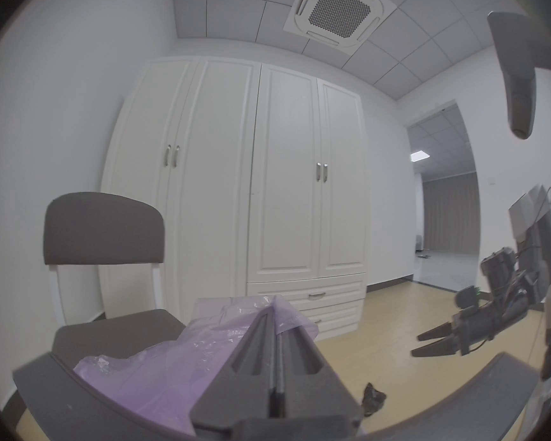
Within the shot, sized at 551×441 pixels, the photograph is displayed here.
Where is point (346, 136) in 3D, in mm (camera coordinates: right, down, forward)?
(470, -556, 979)

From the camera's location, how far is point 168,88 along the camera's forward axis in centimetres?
68.1

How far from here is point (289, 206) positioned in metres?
0.854

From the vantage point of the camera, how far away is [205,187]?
0.739 m

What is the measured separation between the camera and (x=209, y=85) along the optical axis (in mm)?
746

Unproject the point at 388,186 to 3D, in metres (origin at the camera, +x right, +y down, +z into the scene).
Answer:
(1.409, -0.434, 1.810)

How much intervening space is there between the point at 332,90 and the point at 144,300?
1733 millimetres

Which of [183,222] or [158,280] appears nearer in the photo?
[158,280]

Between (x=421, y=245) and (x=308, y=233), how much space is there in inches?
221.64

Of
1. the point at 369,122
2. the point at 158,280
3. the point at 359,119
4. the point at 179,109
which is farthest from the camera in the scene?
the point at 369,122

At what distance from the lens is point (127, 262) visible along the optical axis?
0.386m

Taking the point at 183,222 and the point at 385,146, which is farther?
the point at 385,146

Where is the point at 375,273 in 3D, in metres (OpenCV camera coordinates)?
(1.186, 0.617, 1.721)

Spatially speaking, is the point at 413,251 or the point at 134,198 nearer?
the point at 134,198

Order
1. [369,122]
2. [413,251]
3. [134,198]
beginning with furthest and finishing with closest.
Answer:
1. [413,251]
2. [369,122]
3. [134,198]

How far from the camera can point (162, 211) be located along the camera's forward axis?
2.222 ft

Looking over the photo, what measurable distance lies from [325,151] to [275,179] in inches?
14.64

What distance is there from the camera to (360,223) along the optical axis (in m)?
0.985

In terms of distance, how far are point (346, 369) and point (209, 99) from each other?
1607 millimetres

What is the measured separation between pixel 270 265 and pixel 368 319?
101.2 centimetres

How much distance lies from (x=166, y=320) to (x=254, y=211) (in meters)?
0.581

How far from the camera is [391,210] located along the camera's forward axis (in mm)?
1815

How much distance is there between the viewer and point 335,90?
38.51 inches
